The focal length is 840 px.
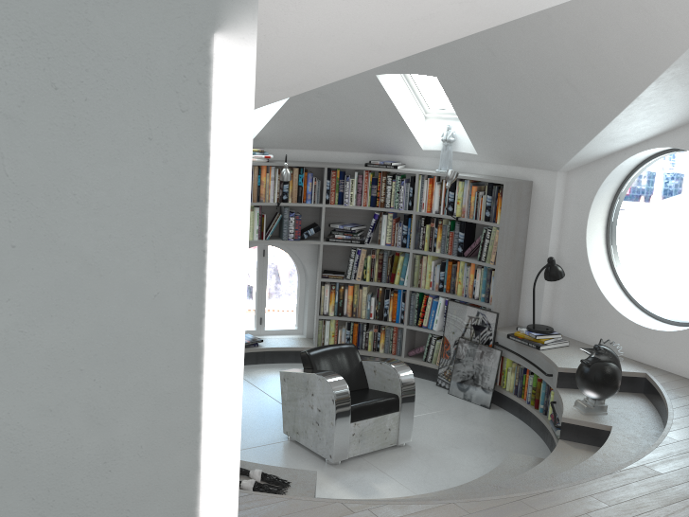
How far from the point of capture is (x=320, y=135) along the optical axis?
27.3 feet

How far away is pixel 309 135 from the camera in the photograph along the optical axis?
832 cm

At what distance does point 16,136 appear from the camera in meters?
2.41

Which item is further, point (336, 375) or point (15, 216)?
point (336, 375)

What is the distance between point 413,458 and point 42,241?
180 inches

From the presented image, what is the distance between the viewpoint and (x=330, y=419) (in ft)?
20.5

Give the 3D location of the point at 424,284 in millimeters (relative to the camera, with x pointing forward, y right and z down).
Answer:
(8365, 789, 259)

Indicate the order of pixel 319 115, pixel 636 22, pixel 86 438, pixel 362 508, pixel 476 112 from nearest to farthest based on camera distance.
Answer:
pixel 86 438 → pixel 362 508 → pixel 636 22 → pixel 476 112 → pixel 319 115

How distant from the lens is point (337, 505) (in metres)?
4.24

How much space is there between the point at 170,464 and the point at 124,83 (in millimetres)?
1312

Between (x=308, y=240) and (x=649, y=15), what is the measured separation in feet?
14.3

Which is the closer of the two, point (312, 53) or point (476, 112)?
point (312, 53)

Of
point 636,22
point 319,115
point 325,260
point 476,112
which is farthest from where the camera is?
point 325,260

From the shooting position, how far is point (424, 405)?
7.69 m

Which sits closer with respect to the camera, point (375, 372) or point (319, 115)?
point (375, 372)

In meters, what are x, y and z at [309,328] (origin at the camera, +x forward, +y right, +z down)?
(8.95, -0.37, 0.74)

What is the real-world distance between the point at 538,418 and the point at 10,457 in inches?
212

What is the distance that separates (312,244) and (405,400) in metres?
2.61

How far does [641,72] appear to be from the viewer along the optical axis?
5.36m

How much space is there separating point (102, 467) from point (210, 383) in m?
0.46

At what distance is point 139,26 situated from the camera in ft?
8.39

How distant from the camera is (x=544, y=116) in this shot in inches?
262

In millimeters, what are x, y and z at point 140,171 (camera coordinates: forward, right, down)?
(2647, -651, -276)
